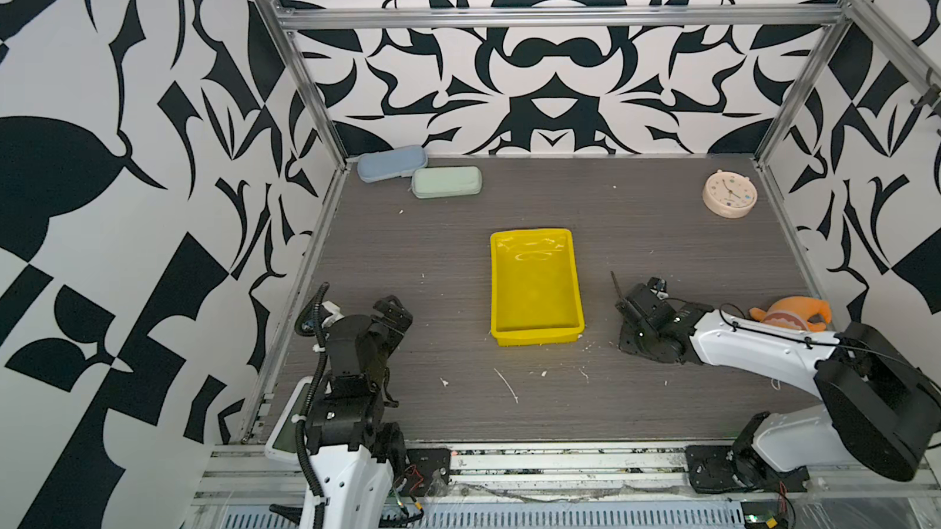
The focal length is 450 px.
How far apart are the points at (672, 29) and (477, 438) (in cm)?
93.0
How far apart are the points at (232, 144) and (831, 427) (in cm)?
103.4
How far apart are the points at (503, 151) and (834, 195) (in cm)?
81.3
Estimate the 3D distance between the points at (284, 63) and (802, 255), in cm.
131.1
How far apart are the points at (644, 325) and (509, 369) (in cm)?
31.1
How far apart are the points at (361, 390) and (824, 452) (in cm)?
59.1
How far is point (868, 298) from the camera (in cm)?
89.6
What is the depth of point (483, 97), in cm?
113.5
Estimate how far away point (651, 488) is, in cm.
74.2
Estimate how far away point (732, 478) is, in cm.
74.1
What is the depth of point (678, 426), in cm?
80.7
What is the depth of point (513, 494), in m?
0.740
